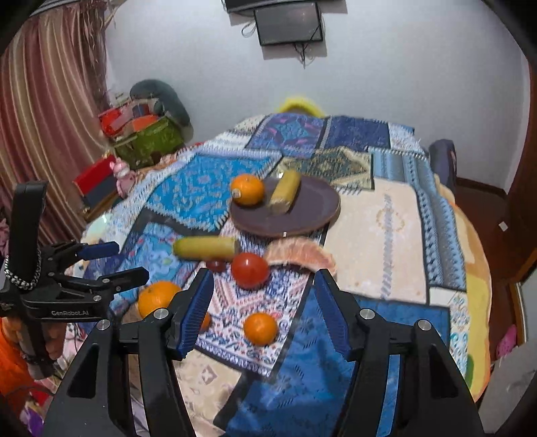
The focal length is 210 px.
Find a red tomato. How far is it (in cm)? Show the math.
Pixel: (250, 271)
Opposite edges: (231, 271), (270, 271)
Size in pixels = 270 - 231 = 39 px
Physical size: about 4.8 cm
Depth = focal length * physical size / size in pixels = 210 * 4.8 / 39 = 25.8 cm
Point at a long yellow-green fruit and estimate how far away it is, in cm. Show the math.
Pixel: (206, 248)
Opposite edges: (206, 235), (206, 261)
Size in pixels = 261 - 235 = 26 px
Physical size: about 3.8 cm
Depth = focal length * physical size / size in pixels = 210 * 3.8 / 26 = 30.7 cm
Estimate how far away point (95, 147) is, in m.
1.20
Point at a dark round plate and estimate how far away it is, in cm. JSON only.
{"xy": [312, 208], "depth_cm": 34.6}
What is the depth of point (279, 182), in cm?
37.4
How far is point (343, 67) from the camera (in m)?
0.95
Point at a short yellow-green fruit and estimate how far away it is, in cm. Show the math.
Pixel: (285, 192)
Opposite edges: (275, 187), (295, 197)
Size in pixels = sqrt((295 - 275)^2 + (197 - 187)^2) = 22 px
Physical size: about 3.8 cm
Depth = focal length * physical size / size in pixels = 210 * 3.8 / 22 = 36.3 cm
